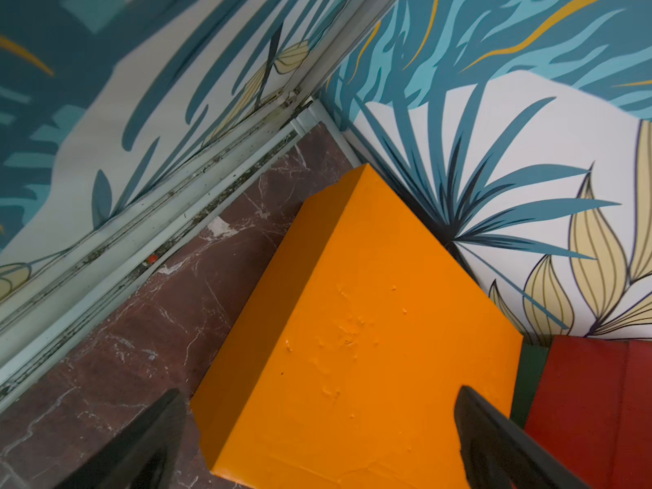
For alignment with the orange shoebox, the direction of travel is right.
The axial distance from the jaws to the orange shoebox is 0.125m.
